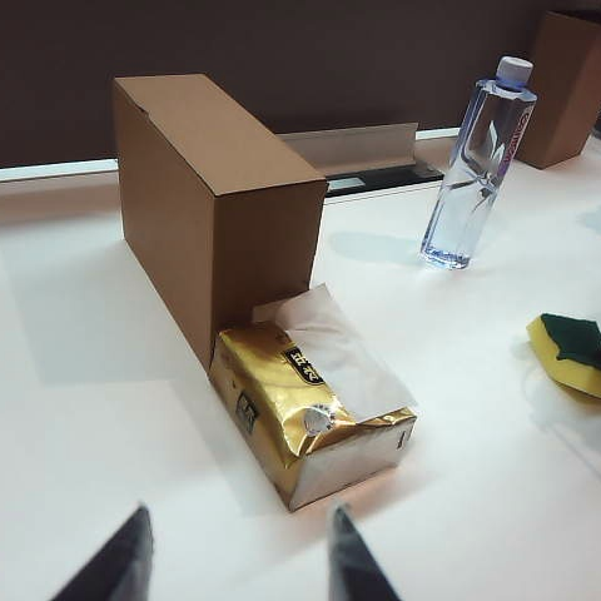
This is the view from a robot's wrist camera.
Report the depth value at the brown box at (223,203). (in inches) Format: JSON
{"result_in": 15.1}
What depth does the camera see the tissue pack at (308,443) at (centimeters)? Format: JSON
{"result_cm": 36.9}
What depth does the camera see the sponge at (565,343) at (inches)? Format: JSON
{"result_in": 21.3}
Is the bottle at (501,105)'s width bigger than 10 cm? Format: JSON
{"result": false}
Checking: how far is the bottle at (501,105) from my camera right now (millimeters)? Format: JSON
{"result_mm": 568}
